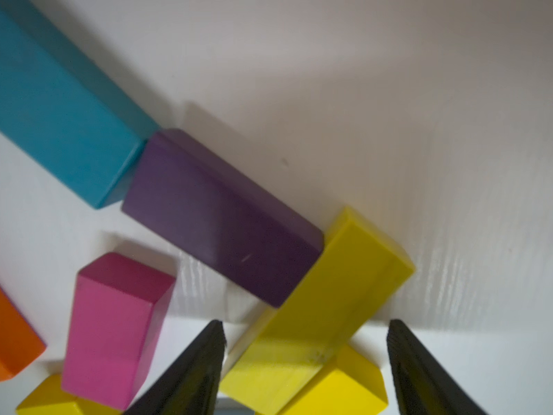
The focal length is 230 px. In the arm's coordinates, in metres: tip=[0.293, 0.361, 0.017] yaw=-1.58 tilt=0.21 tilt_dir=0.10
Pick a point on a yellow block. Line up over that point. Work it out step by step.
Yellow block: at (298, 334)
Going straight down, the gripper lands at: (301, 338)
Error right in the picture: about 0.000 m
Error up in the picture: about 0.009 m
Picture right, in the arm's axes = (cos(yaw), sin(yaw)) = (cos(-1.58), sin(-1.58)) = (-0.009, -1.000)
Picture up, in the arm's axes = (-sin(yaw), cos(yaw)) = (1.000, -0.009)
Move = error right * picture right + error up * picture up = 0.000 * (-0.009, -1.000) + 0.009 * (1.000, -0.009) = (0.009, 0.000) m
Target = tip + move = (0.293, 0.361) + (0.009, 0.000) = (0.302, 0.361) m
Length of the move = sqrt(0.009^2 + 0.000^2) = 0.009 m
Lined up already (within 0.02 m)? 0.009 < 0.02, so yes
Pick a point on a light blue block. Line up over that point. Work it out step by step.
Light blue block: at (45, 95)
Going straight down, the gripper lands at: (301, 338)
Error right in the picture: about -0.072 m
Error up in the picture: about 0.083 m
Picture right, in the arm's axes = (cos(yaw), sin(yaw)) = (cos(-1.58), sin(-1.58)) = (-0.009, -1.000)
Picture up, in the arm's axes = (-sin(yaw), cos(yaw)) = (1.000, -0.009)
Move = error right * picture right + error up * picture up = -0.072 * (-0.009, -1.000) + 0.083 * (1.000, -0.009) = (0.084, 0.071) m
Target = tip + move = (0.293, 0.361) + (0.084, 0.071) = (0.377, 0.432) m
Length of the move = sqrt(0.084^2 + 0.071^2) = 0.110 m
Lined up already (within 0.02 m)? 0.110 >= 0.02, so no
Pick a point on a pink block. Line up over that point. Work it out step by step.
Pink block: at (123, 291)
Going straight down, the gripper lands at: (301, 338)
Error right in the picture: about -0.064 m
Error up in the picture: about 0.022 m
Picture right, in the arm's axes = (cos(yaw), sin(yaw)) = (cos(-1.58), sin(-1.58)) = (-0.009, -1.000)
Picture up, in the arm's axes = (-sin(yaw), cos(yaw)) = (1.000, -0.009)
Move = error right * picture right + error up * picture up = -0.064 * (-0.009, -1.000) + 0.022 * (1.000, -0.009) = (0.023, 0.064) m
Target = tip + move = (0.293, 0.361) + (0.023, 0.064) = (0.316, 0.425) m
Length of the move = sqrt(0.023^2 + 0.064^2) = 0.068 m
Lined up already (within 0.02 m)? 0.068 >= 0.02, so no
